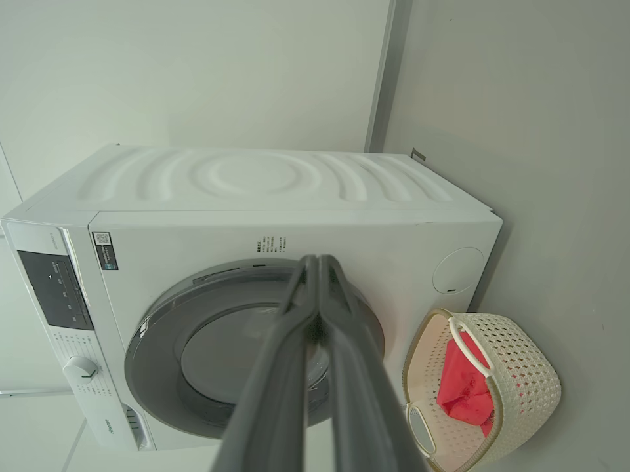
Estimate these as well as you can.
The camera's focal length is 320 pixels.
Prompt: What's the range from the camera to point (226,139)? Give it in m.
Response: 0.873 metres.

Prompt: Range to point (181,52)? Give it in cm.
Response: 75.1 centimetres.

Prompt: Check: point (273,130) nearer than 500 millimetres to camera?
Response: No.

